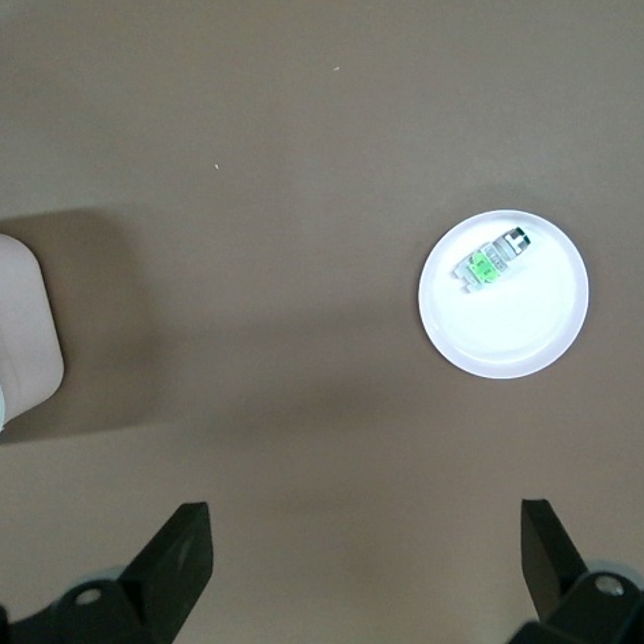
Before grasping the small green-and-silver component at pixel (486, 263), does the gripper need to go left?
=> no
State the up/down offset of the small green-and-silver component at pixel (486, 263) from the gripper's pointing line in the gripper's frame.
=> up: 7.3 cm
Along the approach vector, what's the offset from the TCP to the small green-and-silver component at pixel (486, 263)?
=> roughly 40.1 cm
